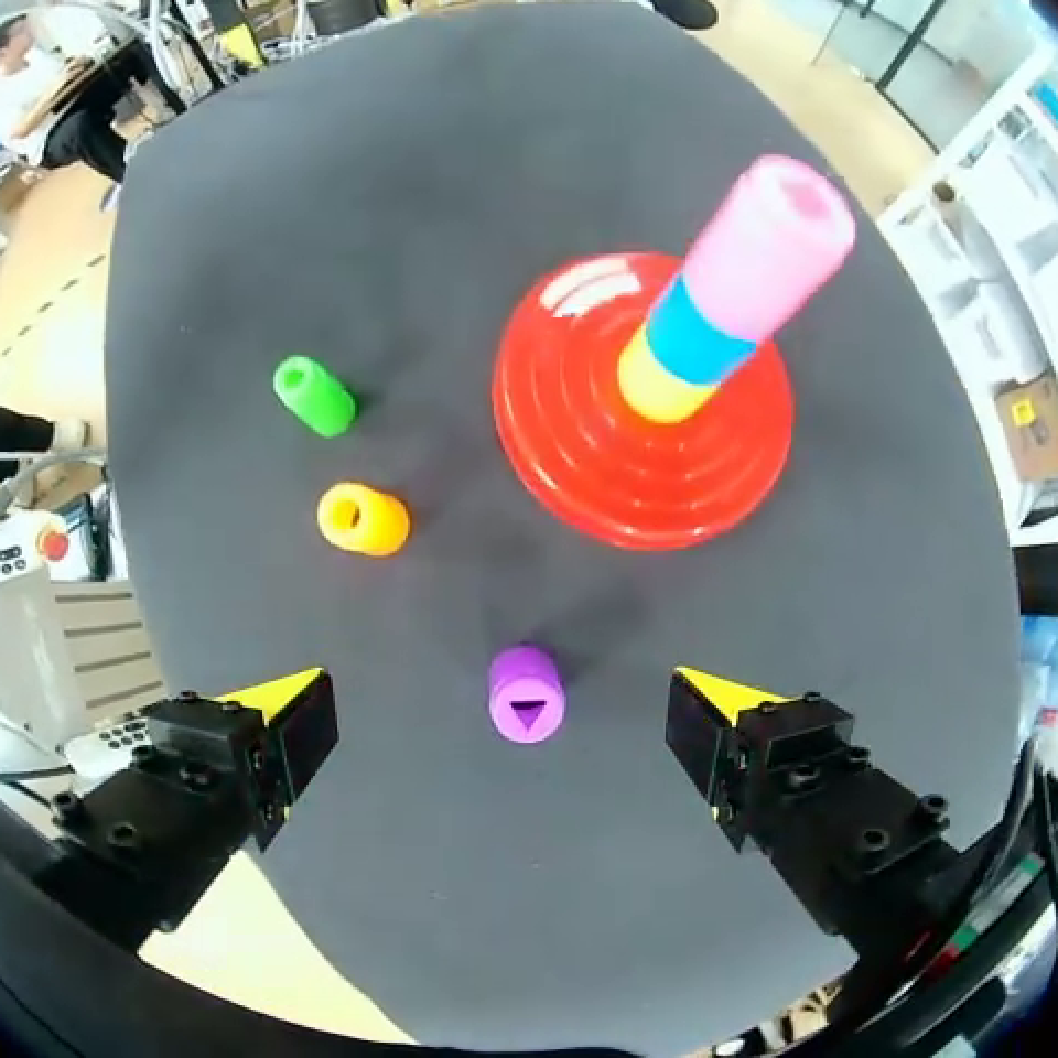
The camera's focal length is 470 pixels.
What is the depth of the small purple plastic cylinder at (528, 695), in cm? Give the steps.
Physical size ≈ 2.9 cm
Opposite edges: (490, 695), (563, 695)
Size in the image = 563 - 490 = 73 px
Distance = focal length * physical size / size in the image = 470 * 2.9 / 73 = 18.7 cm
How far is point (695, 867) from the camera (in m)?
0.209
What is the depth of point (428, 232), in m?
0.257
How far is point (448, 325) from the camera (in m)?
0.249
